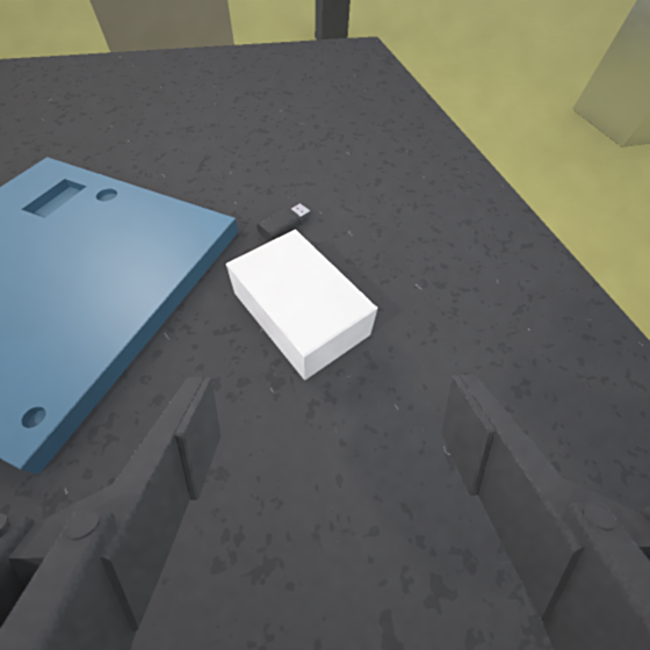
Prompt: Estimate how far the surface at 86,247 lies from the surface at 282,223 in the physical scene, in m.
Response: 0.137 m.

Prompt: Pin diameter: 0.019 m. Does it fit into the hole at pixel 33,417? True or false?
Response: False.

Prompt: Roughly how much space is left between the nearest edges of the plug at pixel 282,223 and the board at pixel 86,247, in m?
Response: 0.015 m.

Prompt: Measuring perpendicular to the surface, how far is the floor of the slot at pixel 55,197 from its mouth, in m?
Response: 0.007 m.

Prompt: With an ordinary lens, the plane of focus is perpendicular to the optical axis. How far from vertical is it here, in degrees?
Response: 57 degrees.

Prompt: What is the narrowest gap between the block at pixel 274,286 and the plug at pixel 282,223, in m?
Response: 0.025 m.

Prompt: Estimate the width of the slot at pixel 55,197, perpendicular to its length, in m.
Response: 0.023 m.

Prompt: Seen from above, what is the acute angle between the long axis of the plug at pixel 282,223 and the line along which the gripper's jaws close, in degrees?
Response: 44 degrees.

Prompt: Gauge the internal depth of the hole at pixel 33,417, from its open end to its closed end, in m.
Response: 0.005 m.

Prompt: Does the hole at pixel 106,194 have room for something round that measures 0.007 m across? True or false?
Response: True.

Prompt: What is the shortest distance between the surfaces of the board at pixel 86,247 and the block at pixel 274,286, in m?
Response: 0.030 m.

